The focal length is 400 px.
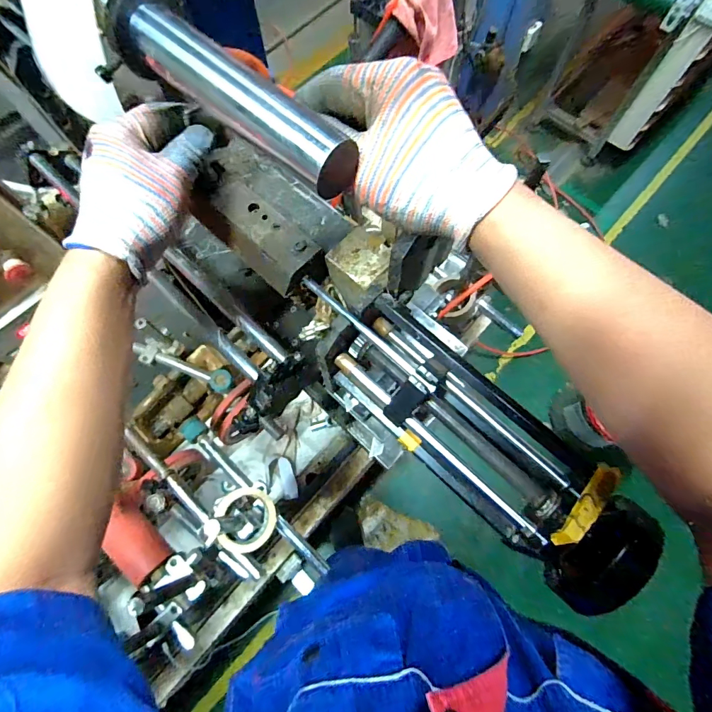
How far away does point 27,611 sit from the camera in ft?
0.771

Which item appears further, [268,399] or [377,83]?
[268,399]

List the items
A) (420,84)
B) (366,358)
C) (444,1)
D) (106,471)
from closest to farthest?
1. (420,84)
2. (106,471)
3. (366,358)
4. (444,1)

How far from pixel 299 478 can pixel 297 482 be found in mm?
17

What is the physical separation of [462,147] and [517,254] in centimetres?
6.8

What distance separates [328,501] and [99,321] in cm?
91.9

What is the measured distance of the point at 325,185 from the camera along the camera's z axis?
0.767ft

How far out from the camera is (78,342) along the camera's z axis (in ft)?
0.925

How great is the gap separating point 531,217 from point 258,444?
99.2cm

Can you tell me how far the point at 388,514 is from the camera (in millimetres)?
1404

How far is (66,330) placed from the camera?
0.914 feet

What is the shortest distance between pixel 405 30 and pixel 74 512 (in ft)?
3.514

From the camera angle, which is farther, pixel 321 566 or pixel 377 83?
pixel 321 566

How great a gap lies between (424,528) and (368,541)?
0.641 ft

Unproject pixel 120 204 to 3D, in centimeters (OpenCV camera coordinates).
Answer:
(-16.5, -10.6, 28.3)

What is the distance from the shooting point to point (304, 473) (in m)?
1.085

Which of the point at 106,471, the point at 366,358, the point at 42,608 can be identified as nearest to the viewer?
the point at 42,608

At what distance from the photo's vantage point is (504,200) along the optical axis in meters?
0.228

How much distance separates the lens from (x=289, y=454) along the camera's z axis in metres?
1.086

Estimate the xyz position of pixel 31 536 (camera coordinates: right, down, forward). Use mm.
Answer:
(-204, 114, 255)

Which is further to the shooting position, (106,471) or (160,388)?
(160,388)

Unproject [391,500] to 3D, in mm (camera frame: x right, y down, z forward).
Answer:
(125, 502, 1412)

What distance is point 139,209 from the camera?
0.942ft
